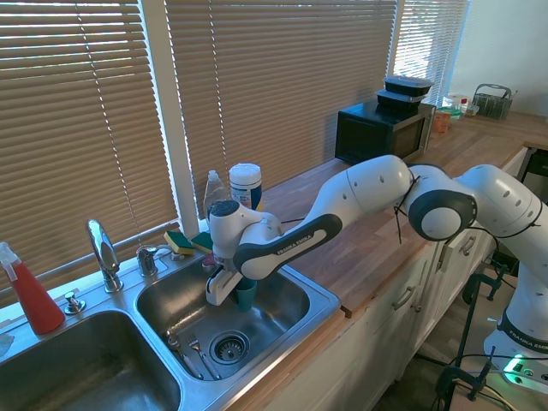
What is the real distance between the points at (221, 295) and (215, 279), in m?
0.05
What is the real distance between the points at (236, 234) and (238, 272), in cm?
16.6
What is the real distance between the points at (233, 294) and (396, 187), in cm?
54.7
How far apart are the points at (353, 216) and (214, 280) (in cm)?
38.5
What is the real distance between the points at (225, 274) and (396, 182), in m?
0.48
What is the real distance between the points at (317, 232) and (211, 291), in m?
0.34
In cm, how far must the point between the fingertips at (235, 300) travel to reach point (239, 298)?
1.8
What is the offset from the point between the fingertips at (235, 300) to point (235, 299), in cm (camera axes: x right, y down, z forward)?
0.3, -1.3, -3.0
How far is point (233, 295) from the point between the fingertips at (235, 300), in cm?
4.6
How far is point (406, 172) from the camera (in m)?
0.69
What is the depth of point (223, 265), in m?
0.88
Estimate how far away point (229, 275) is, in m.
0.90
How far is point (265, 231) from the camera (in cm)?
80.3
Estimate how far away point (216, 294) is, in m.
0.87
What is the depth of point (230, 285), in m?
0.93
